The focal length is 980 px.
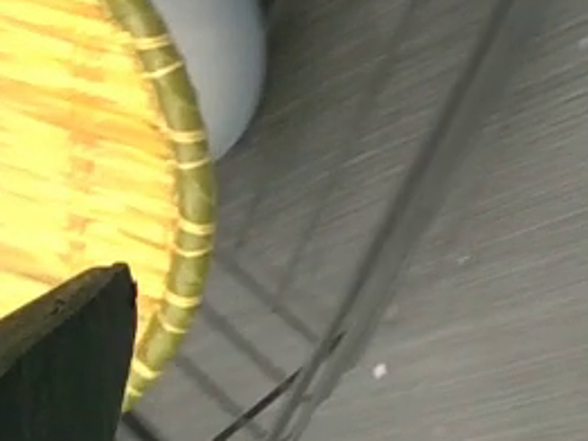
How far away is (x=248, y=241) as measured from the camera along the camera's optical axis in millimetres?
474

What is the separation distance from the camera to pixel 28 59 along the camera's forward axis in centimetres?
22.3

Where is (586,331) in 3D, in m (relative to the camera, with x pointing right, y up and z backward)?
(0.115, -0.044, -0.374)

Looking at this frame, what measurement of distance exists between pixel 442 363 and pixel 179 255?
0.713ft

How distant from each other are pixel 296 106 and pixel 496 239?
0.113 m

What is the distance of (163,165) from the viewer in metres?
0.223

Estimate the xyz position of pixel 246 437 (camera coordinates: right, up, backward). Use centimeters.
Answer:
(-2.3, -10.9, -49.7)

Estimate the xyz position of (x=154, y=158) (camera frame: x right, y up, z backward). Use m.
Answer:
(-0.031, 0.014, -0.223)

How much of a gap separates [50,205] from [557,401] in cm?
23.4

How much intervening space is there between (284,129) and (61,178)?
221mm

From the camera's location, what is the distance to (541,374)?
1.279ft

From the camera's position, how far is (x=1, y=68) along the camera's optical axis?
226mm

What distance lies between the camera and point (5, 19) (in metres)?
0.219

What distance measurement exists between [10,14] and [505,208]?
0.228m

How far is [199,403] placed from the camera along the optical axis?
51.2 centimetres

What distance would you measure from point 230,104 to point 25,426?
1.009 feet

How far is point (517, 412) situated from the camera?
1.311 ft

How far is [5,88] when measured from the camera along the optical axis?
0.229 meters
